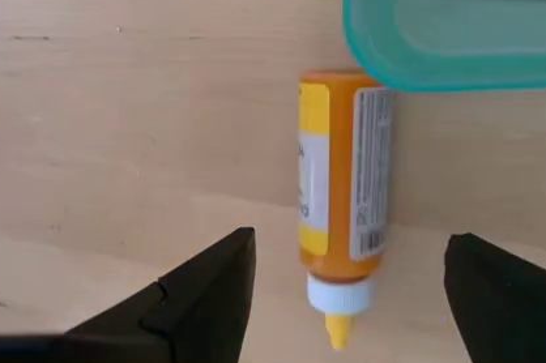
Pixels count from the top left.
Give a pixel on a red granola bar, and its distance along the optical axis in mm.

This image doesn't seem to have a red granola bar in it.

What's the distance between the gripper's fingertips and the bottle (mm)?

44 mm.

